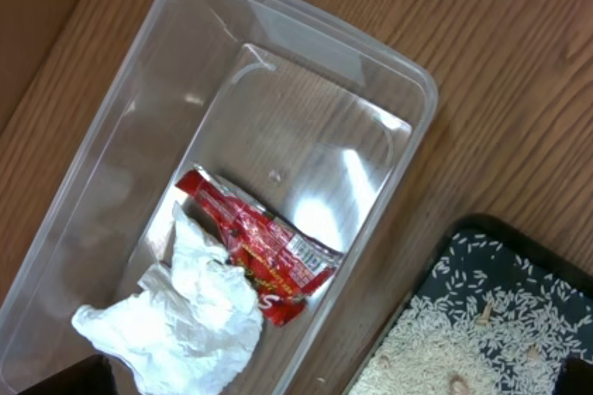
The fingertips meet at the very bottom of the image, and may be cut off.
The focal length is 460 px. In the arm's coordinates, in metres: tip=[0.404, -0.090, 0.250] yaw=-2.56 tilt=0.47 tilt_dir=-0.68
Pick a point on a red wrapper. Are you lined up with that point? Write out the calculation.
Red wrapper: pixel (288, 263)
Spot straight below the gripper: (386, 266)
Offset right in the image: about -0.072 m
Offset up in the image: about 0.004 m
Image right, in the arm's axes = (cos(yaw), sin(yaw)) = (cos(-2.56), sin(-2.56)) = (-0.836, -0.549)
Image up, in the arm's axes = (-sin(yaw), cos(yaw)) = (0.549, -0.836)
Move = offset right * image right + offset up * image up = -0.072 * (-0.836, -0.549) + 0.004 * (0.549, -0.836) = (0.062, 0.036) m
Target = tip + move = (0.404, -0.090) + (0.062, 0.036) = (0.466, -0.054) m
Distance to move = sqrt(0.062^2 + 0.036^2) = 0.072 m
Lined up (within 0.02 m)? 0.072 >= 0.02, so no
